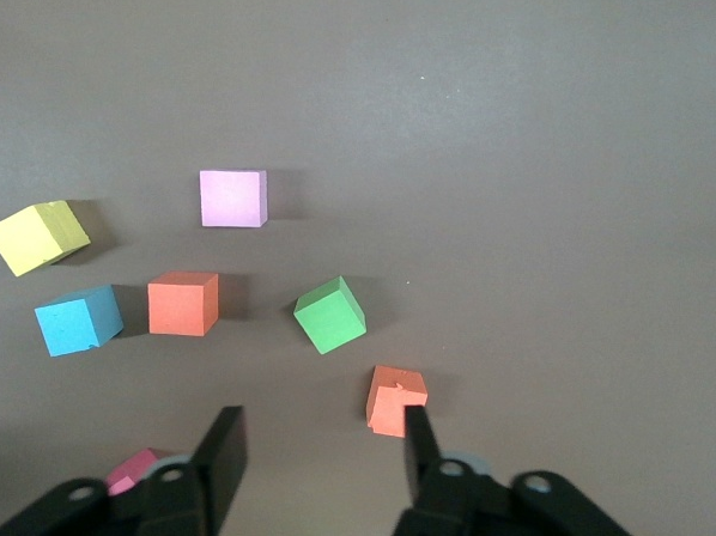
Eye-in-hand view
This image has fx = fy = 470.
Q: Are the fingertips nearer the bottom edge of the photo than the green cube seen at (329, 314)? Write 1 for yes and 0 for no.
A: 1
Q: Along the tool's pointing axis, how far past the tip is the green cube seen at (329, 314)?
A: 0.354 m
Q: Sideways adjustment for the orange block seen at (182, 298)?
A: left: 0.177 m
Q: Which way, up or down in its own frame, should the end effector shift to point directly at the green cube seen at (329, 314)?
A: down
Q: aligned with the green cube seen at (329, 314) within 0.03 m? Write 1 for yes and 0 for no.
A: 0
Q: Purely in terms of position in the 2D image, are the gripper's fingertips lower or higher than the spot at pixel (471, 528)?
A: higher
